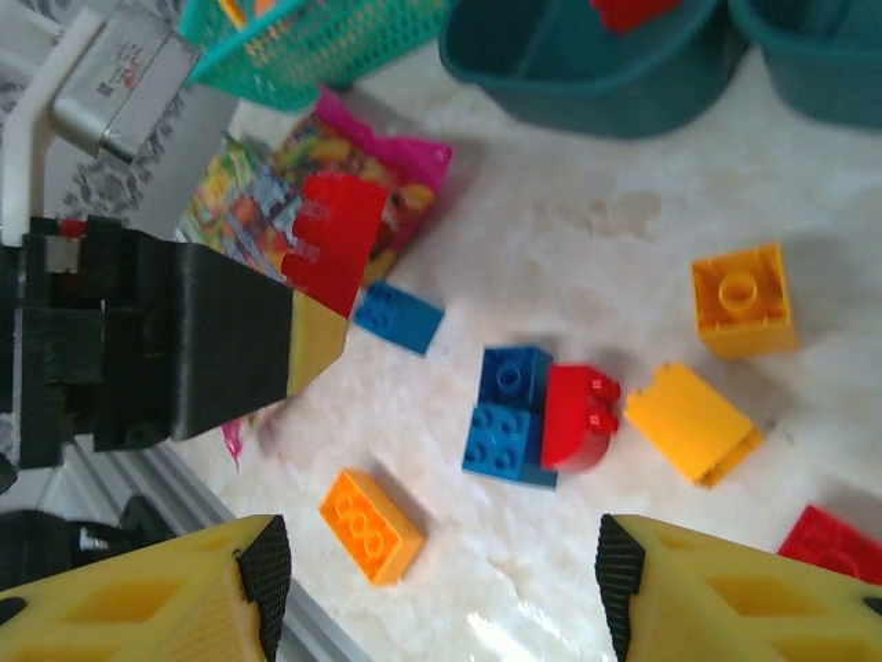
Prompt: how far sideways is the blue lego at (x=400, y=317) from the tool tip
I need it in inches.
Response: 0.9 in to the left

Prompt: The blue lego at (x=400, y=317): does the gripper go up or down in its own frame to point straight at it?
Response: Down

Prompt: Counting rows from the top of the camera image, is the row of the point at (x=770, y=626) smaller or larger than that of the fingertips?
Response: Larger

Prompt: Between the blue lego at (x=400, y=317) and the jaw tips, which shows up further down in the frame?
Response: The jaw tips

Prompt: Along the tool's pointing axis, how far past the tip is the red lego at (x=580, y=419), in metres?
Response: 0.127 m

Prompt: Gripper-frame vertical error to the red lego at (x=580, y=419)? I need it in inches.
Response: 2.5 in down

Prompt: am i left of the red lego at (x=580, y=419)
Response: Yes

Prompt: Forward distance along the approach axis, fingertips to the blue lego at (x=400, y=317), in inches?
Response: 8.7 in

